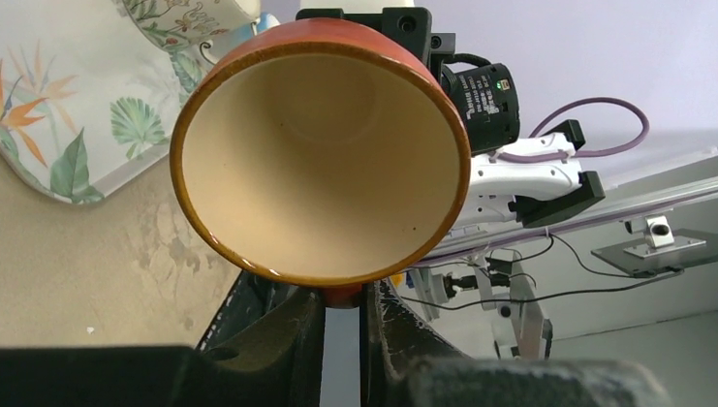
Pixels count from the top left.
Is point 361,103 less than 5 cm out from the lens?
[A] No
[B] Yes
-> A
